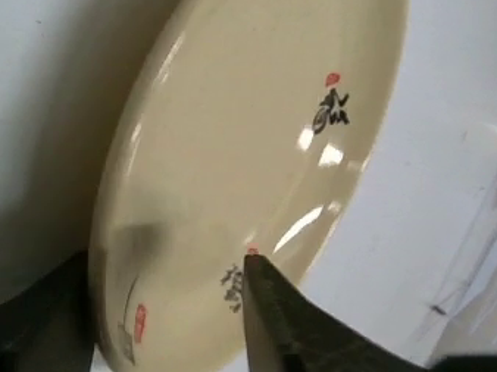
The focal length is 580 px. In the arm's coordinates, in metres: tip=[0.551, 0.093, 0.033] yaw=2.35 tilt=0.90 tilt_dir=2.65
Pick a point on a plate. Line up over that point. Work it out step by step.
Plate: pixel (243, 124)
Spot straight below the gripper: (134, 246)
Error right in the picture ≈ 0.048 m
Error up in the picture ≈ 0.016 m
Picture right, in the arm's axes = (cos(yaw), sin(yaw)) = (cos(2.35), sin(2.35)) = (-0.703, 0.711)
Picture up, in the arm's axes = (-sin(yaw), cos(yaw)) = (-0.711, -0.703)
Move = error right × picture right + error up × picture up = 0.048 × (-0.703, 0.711) + 0.016 × (-0.711, -0.703) = (-0.045, 0.023) m
Goal = tip + move = (0.551, 0.093) + (-0.045, 0.023) = (0.506, 0.116) m
Length of the move = √((-0.045)² + 0.023²) = 0.051 m
Lined up before the move (within 0.02 m)? 0.051 ≥ 0.02, so no
